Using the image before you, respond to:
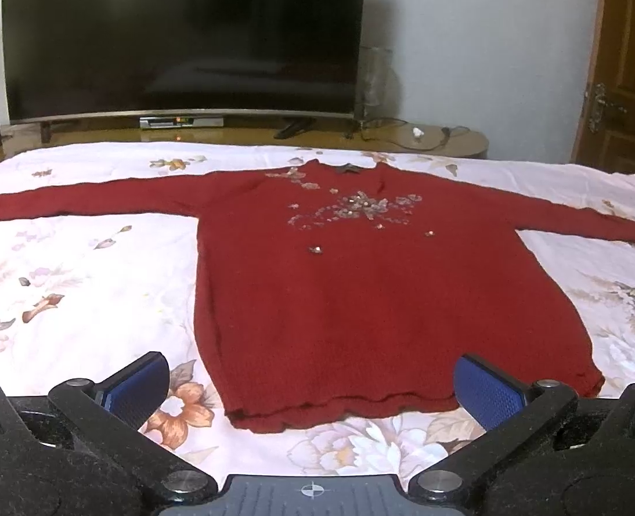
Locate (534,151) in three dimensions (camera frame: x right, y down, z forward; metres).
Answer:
(0.921, -0.447, 1.664)

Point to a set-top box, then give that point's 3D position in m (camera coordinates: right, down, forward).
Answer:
(181,121), at (-0.436, -0.436, 1.314)

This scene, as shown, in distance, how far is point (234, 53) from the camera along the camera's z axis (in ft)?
3.965

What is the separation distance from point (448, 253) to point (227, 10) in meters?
1.046

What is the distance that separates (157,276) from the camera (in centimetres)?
45.4

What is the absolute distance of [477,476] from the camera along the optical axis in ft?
0.207

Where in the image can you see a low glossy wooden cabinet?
(226,139)

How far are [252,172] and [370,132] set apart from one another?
2.539 ft

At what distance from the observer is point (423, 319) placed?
405mm

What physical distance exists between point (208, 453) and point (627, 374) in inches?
15.02

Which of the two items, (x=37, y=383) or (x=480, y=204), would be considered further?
(x=480, y=204)

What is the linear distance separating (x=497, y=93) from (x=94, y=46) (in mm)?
1480

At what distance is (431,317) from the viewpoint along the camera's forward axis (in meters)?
0.408

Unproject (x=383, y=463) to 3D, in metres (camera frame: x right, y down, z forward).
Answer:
(0.044, 0.137, 0.269)

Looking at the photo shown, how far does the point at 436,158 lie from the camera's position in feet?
2.949

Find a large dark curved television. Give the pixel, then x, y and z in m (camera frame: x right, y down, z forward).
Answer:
[188, 11], at (-0.386, -0.741, 1.130)

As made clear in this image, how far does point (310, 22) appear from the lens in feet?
3.828

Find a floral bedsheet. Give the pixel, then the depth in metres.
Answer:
(23, 292), 0.399 metres

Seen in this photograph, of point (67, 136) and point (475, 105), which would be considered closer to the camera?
point (67, 136)

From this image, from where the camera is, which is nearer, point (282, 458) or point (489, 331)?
point (282, 458)

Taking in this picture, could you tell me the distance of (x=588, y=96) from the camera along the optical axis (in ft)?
4.678
